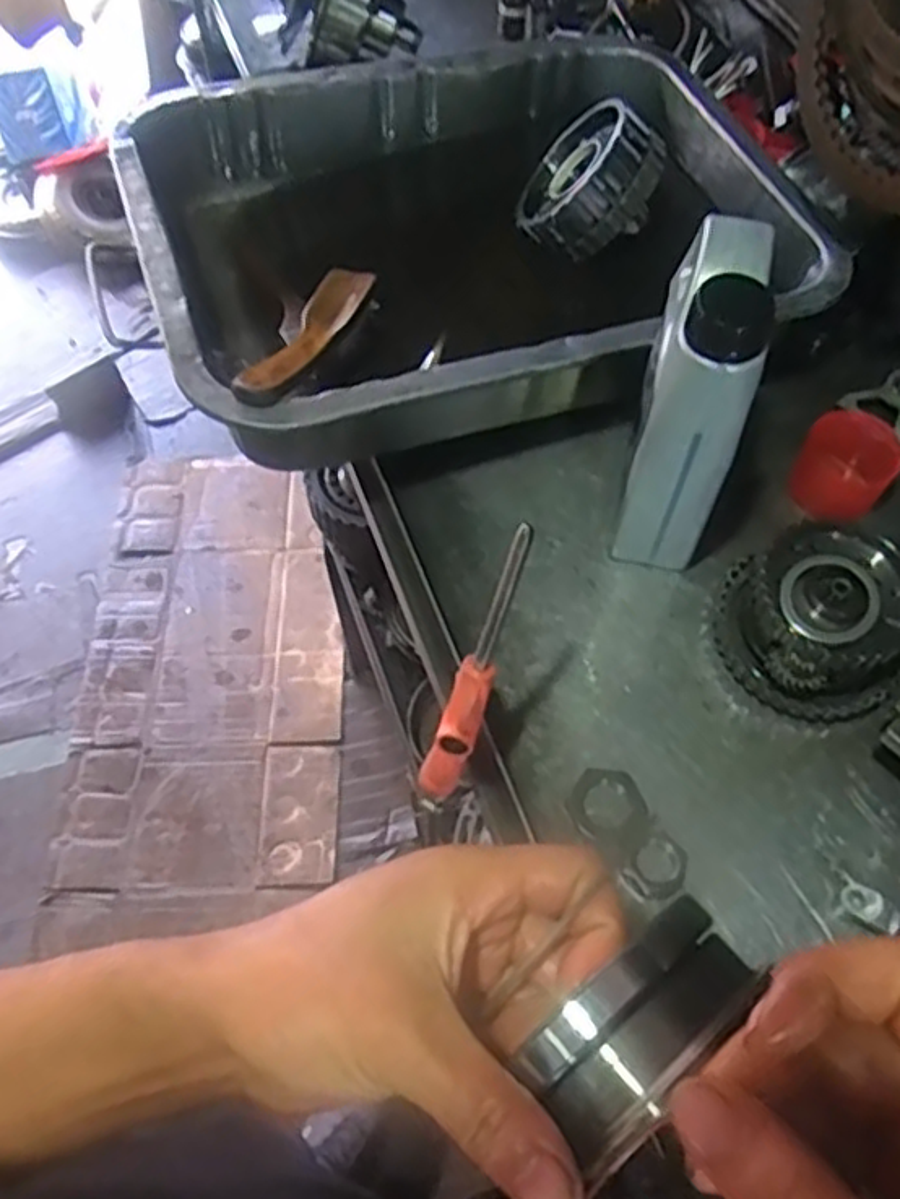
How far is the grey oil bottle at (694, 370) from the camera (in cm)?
57.4
